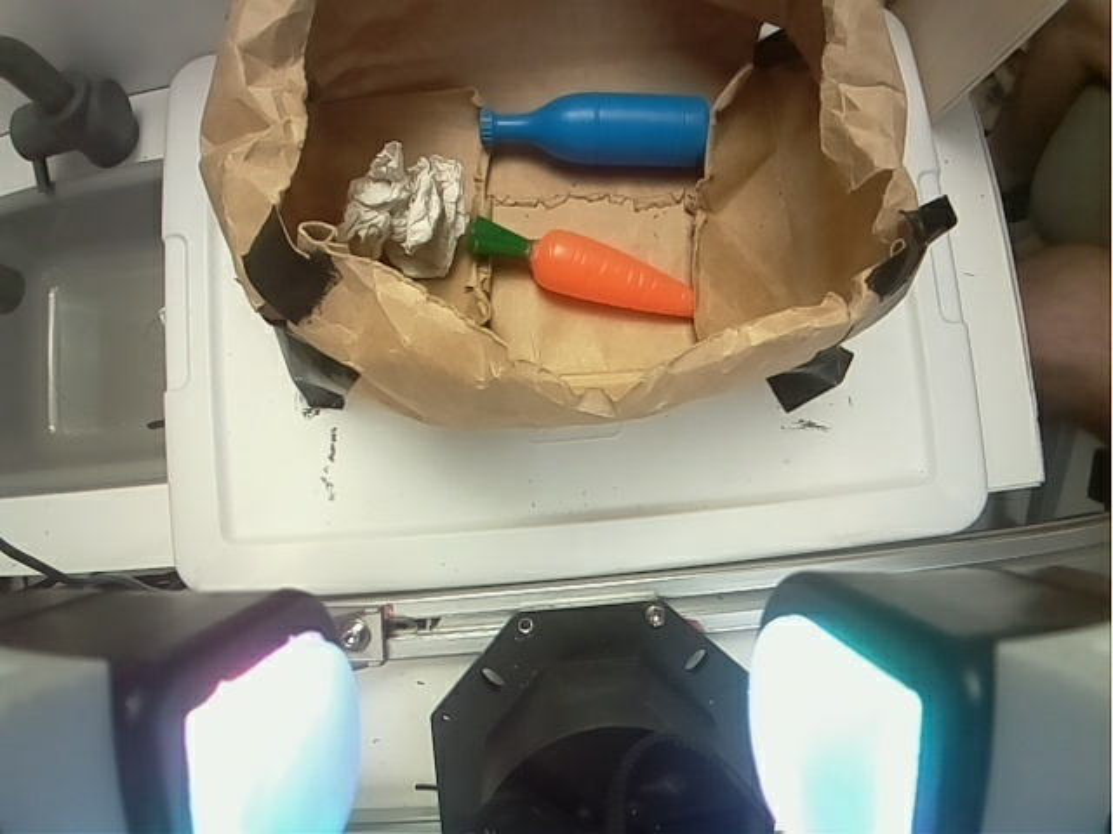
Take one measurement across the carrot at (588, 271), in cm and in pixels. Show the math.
Physical size ≈ 11.0 cm
Edges: (470, 232), (693, 306)
Size in the image = √((693 - 470)² + (306 - 232)²) = 235 px
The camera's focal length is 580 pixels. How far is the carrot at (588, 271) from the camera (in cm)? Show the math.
Depth = focal length · physical size / size in the image = 580 · 11.0 / 235 = 27.1 cm
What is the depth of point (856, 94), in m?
0.187
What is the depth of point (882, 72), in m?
0.183
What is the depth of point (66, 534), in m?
0.294
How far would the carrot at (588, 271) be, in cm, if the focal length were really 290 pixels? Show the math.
Depth = focal length · physical size / size in the image = 290 · 11.0 / 235 = 13.6 cm
